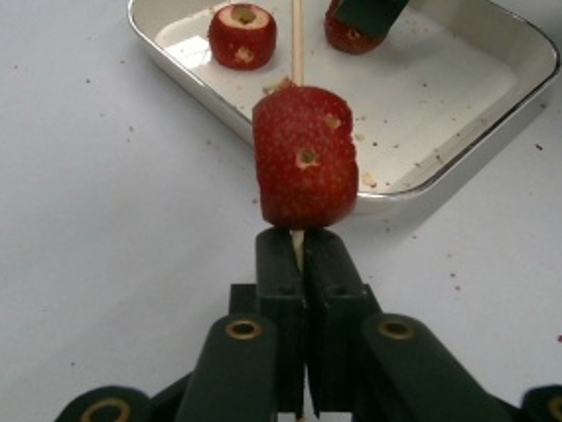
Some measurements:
[INFO] width of the strawberry at <304, 146> in scene: 1.9 cm
[INFO] nearer item, the tray vs the strawberry at <304, 146>: the strawberry
[INFO] object length the strawberry at <304, 146>: 2.8 cm
